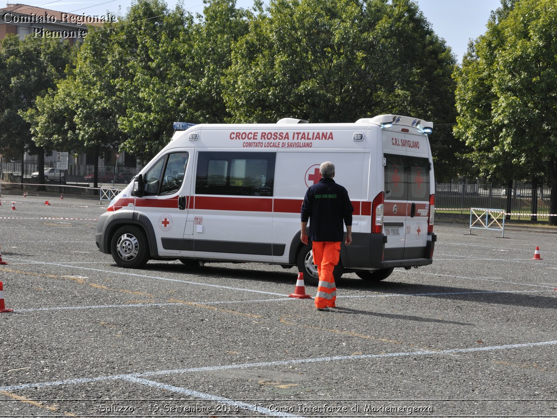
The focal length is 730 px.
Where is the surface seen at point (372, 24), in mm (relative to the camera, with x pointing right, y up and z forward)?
(4450, 8754, 34921)

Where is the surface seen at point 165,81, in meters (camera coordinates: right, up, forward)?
(-6.68, 7.49, 43.11)

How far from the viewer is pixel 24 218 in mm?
24410

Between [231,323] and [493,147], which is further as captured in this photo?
[493,147]

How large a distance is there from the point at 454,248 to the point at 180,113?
23169mm

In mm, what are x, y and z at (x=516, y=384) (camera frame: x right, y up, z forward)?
(1854, -1367, 5742)

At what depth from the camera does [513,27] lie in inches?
1373

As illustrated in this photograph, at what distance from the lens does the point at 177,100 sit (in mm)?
40726

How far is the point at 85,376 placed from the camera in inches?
214

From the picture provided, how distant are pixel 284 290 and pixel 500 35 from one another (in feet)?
97.5

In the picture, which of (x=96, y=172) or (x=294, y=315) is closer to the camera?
(x=294, y=315)

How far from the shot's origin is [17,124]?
2231 inches

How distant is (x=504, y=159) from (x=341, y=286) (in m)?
26.3

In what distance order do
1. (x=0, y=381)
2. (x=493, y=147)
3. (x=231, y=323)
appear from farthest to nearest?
1. (x=493, y=147)
2. (x=231, y=323)
3. (x=0, y=381)

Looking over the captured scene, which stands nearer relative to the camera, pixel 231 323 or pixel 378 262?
pixel 231 323

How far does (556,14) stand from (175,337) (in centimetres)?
3029

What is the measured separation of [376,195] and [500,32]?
94.3ft

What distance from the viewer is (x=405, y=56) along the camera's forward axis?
3604 centimetres

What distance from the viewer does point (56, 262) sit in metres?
12.8

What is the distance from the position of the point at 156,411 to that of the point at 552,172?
3407 centimetres

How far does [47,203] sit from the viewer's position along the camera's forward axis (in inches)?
1429

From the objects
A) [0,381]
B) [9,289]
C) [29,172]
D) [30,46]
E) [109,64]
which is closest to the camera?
[0,381]

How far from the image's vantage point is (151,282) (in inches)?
425
